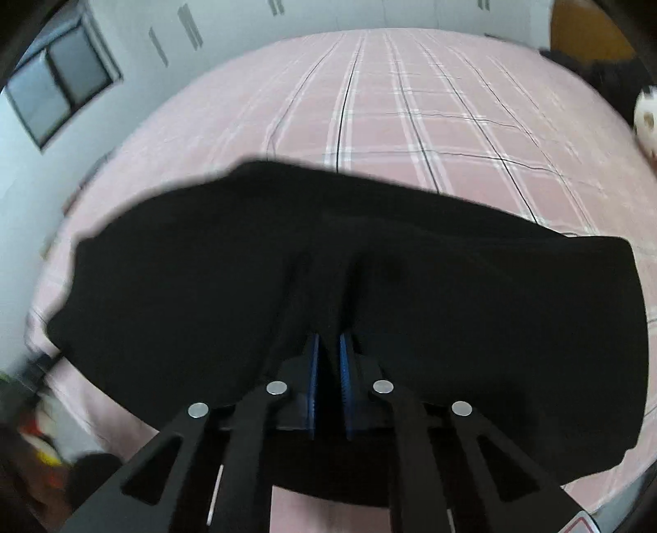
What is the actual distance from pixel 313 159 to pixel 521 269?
0.251 metres

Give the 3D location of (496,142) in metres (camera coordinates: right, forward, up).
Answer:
(0.222, 0.249, 0.175)

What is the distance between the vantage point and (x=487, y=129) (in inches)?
10.45

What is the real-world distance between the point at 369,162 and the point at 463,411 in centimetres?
26.2

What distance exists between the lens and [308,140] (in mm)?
312

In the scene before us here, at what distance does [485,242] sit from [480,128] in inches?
8.77

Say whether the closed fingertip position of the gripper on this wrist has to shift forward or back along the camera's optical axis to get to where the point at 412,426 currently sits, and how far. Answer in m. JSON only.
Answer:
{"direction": "back", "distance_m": 0.071}

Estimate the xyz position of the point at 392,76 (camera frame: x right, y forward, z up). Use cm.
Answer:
(13.2, 40.2, 41.4)

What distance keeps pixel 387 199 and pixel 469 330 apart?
0.131m

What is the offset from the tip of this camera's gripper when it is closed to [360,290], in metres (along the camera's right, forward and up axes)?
(0.019, 0.037, 0.025)

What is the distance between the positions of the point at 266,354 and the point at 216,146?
0.389m

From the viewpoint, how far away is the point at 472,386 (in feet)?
0.400

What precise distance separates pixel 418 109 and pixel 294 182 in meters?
0.245

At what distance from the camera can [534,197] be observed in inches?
7.79

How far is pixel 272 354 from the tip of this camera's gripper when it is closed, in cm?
4.8

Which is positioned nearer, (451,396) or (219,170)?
(451,396)

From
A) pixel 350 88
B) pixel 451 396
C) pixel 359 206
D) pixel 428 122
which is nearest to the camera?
pixel 451 396

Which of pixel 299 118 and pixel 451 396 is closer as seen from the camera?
pixel 451 396

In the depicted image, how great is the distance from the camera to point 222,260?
207 mm

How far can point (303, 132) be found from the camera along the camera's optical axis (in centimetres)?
32.8

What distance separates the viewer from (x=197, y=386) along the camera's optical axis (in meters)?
0.151

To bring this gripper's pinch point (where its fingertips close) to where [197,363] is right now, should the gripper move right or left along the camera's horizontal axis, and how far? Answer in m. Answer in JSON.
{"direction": "left", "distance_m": 0.098}

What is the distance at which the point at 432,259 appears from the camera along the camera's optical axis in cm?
16.9

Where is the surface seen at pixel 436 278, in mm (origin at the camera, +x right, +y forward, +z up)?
(73, 162, -3)

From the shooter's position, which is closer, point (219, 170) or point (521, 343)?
point (521, 343)

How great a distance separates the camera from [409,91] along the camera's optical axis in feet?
1.150

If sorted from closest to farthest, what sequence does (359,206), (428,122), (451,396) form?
(451,396)
(359,206)
(428,122)
